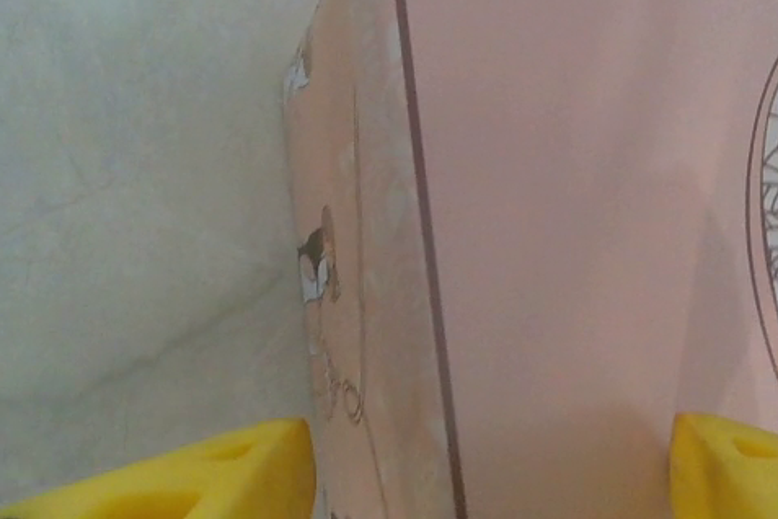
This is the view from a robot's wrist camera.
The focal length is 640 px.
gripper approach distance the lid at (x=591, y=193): 3 centimeters.
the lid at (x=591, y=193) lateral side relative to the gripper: Right.
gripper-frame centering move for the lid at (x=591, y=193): Right 2 centimeters / up 3 centimeters.
